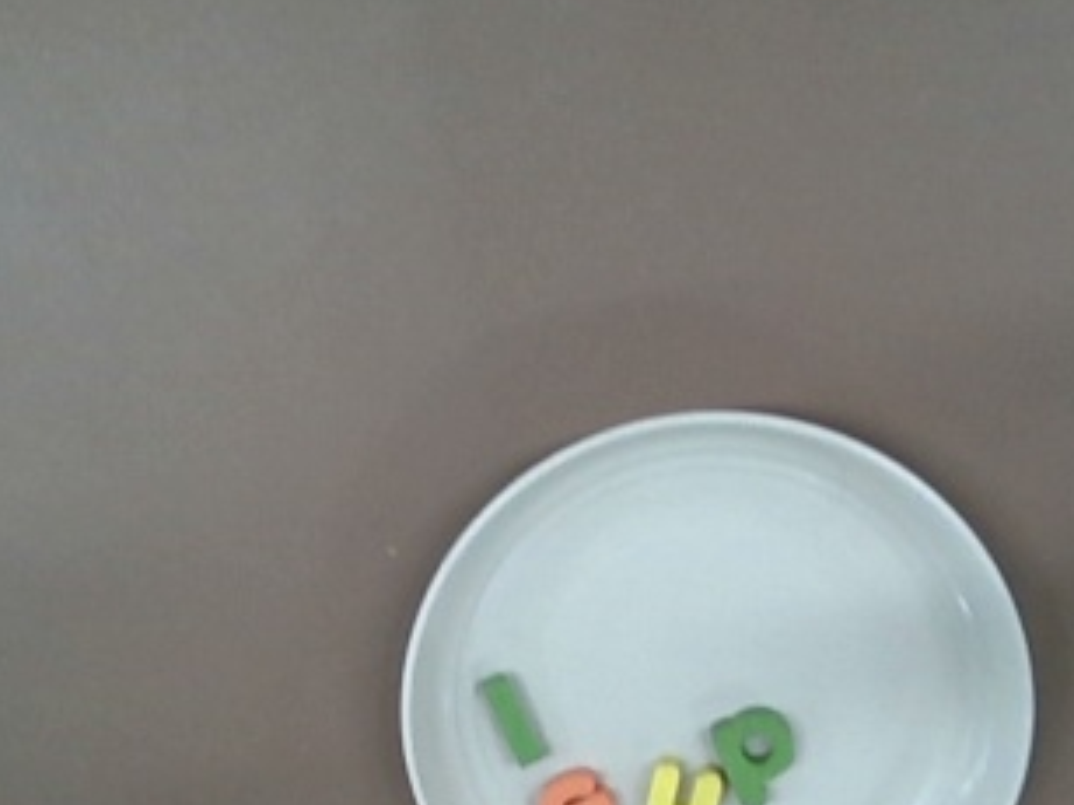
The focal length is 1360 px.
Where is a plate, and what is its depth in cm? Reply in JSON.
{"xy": [690, 568], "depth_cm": 43.3}
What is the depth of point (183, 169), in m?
0.417
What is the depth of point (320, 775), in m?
0.465
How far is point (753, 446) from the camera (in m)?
0.412
